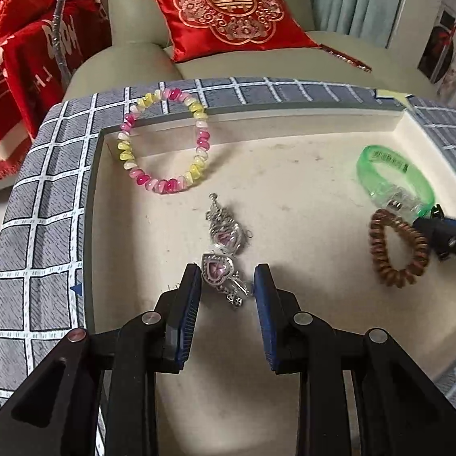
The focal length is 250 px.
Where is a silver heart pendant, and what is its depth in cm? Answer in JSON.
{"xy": [216, 267], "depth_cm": 13.1}
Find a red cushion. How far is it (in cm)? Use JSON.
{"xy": [214, 10], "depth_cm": 50.3}
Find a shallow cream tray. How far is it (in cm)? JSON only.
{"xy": [281, 169], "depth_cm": 17.9}
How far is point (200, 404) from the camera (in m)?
0.094
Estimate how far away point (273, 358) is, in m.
0.065
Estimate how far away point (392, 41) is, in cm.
66.0
